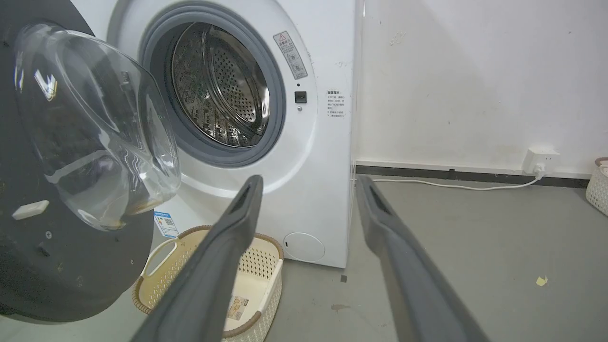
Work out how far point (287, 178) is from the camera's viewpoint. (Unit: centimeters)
53.8 cm, roughly.
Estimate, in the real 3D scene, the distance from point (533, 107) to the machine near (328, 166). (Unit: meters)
Roughly 0.854 m.
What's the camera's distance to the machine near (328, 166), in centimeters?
Close to 49.3 cm.
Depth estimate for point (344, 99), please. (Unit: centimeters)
Around 41.7 cm.
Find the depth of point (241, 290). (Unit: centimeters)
I'd say 63.4 cm.
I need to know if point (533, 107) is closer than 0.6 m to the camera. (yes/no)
no
